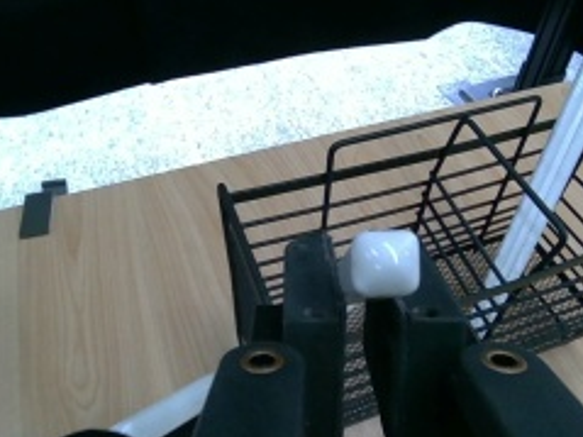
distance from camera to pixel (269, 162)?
Looks like 44.3 centimeters.
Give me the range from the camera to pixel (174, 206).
That's 41.1 centimeters.
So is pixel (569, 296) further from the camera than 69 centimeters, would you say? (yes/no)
No
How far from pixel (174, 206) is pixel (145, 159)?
~104.6 centimeters
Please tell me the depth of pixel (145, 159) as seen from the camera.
Roughly 140.5 centimeters from the viewpoint.
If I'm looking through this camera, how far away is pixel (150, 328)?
Roughly 33.7 centimeters from the viewpoint.
